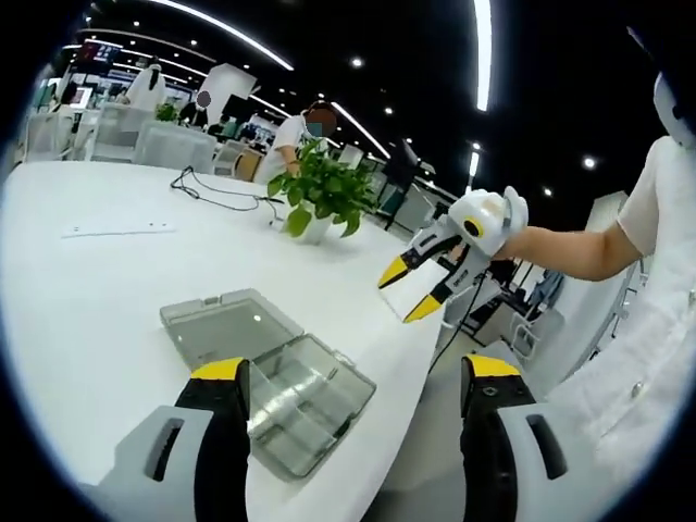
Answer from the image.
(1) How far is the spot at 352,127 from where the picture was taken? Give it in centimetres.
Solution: approximately 495.4 centimetres
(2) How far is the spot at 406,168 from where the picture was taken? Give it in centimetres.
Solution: approximately 188.7 centimetres
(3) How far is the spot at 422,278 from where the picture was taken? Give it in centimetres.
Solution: approximately 27.5 centimetres
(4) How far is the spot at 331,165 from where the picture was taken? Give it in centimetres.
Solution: approximately 65.9 centimetres
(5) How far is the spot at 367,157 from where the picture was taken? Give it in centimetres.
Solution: approximately 531.9 centimetres
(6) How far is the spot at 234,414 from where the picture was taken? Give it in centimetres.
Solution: approximately 6.3 centimetres
